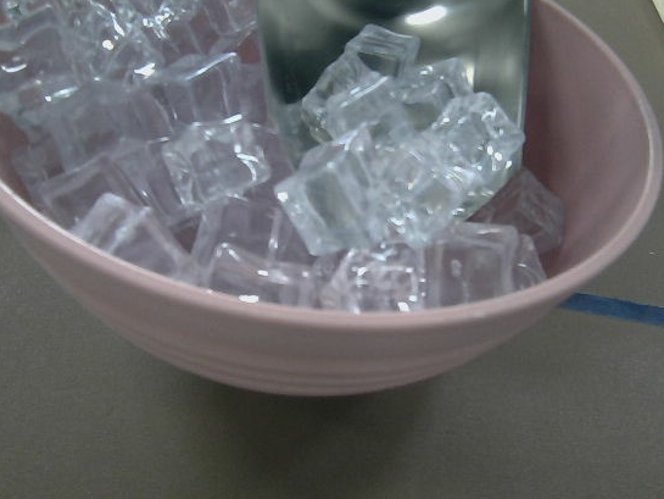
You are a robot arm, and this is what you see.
Of pixel <15, 145> and pixel <10, 248>, the one sitting further away is pixel <10, 248>.
The camera depth at pixel <133, 430> is 19.6 cm.
When pixel <210, 400> and pixel <107, 212> are compared by distance to the camera, the closer is pixel <107, 212>.
The depth of pixel <481, 112> is 18.5 cm.
In this image, the depth of pixel <408, 37> is roughly 20.5 cm.
The actual distance between pixel <210, 400> and pixel <481, 112> is close to 13.7 cm.
